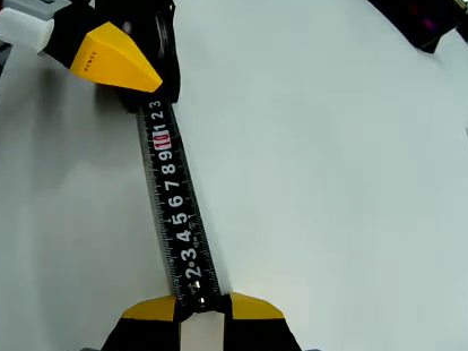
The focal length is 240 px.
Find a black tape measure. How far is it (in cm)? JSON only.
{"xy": [181, 232], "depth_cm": 11.8}
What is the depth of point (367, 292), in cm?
12.3
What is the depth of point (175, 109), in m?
0.170
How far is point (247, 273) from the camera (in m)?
0.132
